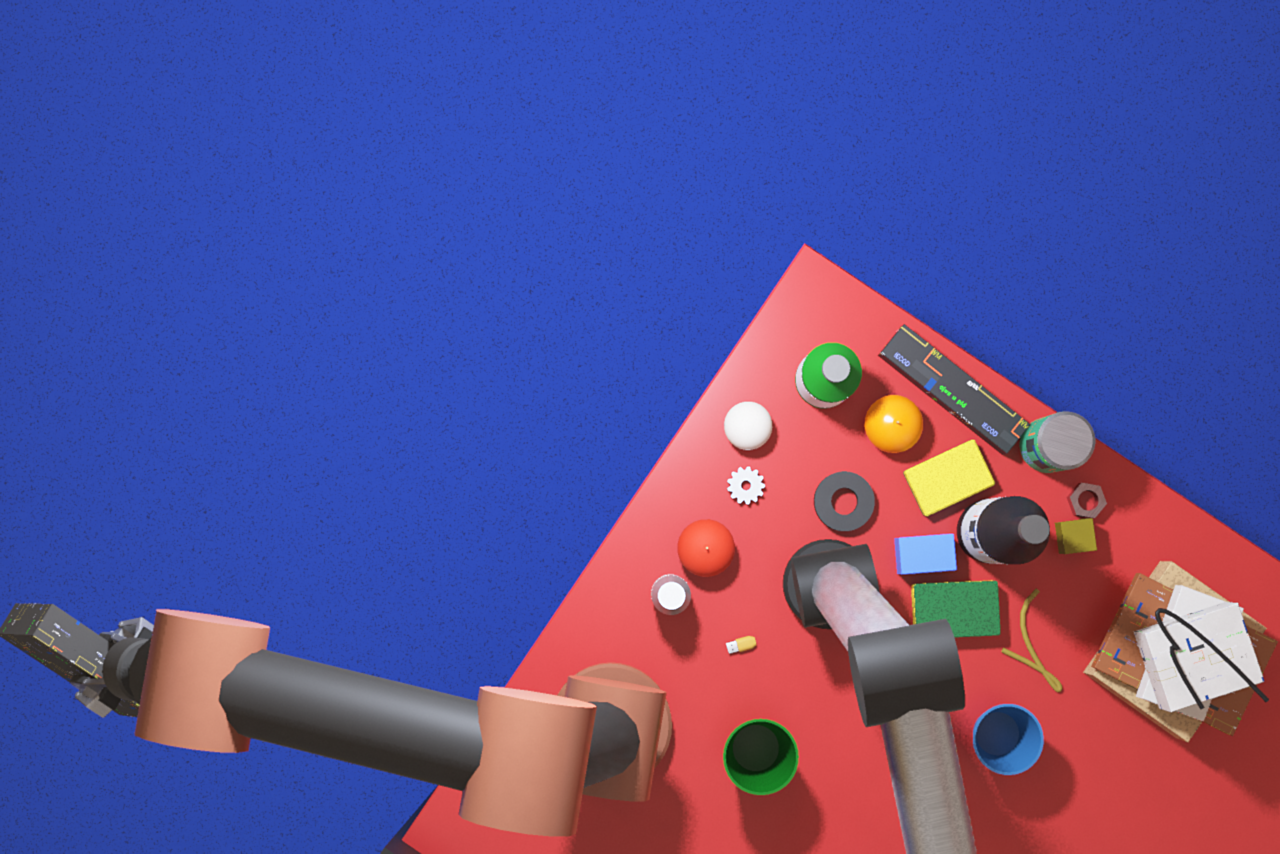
### how long is the thing, the sponge at x=948, y=478
[metres] A rough figure will do. Digits only.
0.1

### Any idea how far the sponge at x=948, y=478 is from the cup at x=760, y=756? [metres] A rough figure will do. Digits only.
0.4

### how wide is the sponge at x=948, y=478, more than 0.08 metres? Write 1 for yes and 0 for no.
0

